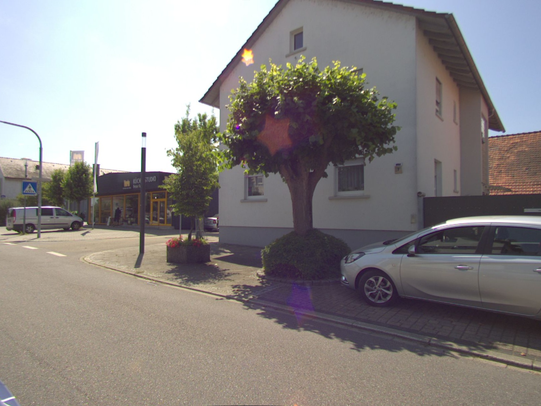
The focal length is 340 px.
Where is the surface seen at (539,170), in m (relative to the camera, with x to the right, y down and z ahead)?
(19.05, -2.23, 25.32)

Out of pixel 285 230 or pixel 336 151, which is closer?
pixel 336 151

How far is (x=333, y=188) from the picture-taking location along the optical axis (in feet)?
37.8

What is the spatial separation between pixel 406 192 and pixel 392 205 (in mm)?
537

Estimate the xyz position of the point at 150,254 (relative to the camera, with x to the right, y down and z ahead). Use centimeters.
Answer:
(-453, 191, 1251)

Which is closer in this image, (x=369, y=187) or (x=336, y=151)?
(x=336, y=151)

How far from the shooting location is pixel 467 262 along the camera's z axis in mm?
4833

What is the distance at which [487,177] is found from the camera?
16600 mm

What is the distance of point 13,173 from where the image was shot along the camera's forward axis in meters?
56.3

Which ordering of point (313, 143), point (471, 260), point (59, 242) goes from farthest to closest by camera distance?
point (59, 242), point (313, 143), point (471, 260)

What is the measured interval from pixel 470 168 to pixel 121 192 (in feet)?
83.5

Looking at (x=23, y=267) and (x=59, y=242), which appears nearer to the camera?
(x=23, y=267)

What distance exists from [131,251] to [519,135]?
1186 inches

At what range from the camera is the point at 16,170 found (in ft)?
189

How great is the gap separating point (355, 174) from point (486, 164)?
8818mm

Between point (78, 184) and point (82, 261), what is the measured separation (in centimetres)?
1895

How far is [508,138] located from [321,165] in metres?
27.2

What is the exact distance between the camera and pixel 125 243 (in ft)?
56.4

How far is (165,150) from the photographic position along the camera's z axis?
1051 centimetres

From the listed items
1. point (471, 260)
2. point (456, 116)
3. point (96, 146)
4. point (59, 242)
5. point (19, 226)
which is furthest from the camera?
point (96, 146)

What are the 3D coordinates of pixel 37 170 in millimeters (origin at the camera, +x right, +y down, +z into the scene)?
(-43722, -6025, 60578)

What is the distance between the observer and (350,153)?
26.1 ft

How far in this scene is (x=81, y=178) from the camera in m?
27.8
